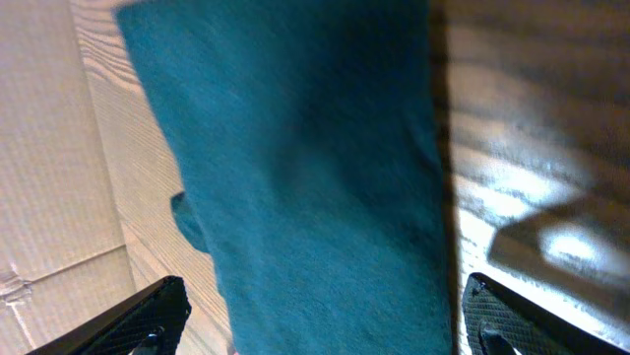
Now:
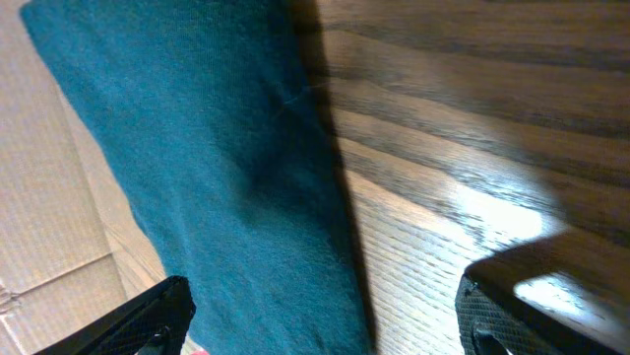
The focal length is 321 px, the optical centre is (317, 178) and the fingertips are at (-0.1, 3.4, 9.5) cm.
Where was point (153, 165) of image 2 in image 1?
[234, 181]
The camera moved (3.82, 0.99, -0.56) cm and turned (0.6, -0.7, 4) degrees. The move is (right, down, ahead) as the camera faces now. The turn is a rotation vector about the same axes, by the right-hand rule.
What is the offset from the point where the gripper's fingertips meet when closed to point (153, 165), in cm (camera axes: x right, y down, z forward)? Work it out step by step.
Same point in image 1: (234, 181)
Lens distortion: small
Without the rotation = (234, 181) rotated by (-0.6, 0.7, -4) degrees = (239, 190)
Shift in x = 239 - 153 = 86 px
Pixels from centre = 239 - 317 = -78 px
Depth = (focal length × move right - pixels from centre × move ahead) / shift = (321 × 3.82 - (-78) × (-0.56)) / 86 = (1226.22 - 43.68) / 86 = 1182.54 / 86 = 13.8 cm
Right of the camera = (x - centre x) × depth / focal length = (153 - 317) × 13.8 / 321 = -7.1 cm
Down from the camera = (y - centre y) × depth / focal length = (165 - 178) × 13.8 / 321 = -0.6 cm
From the fingertips = (right, down, depth) - fingertips = (-7.1, -0.6, 13.8) - (-0.1, 3.4, 9.5) = (-7.0, -4.0, 4.3) cm
Would the fingertips close on that exact spot? no
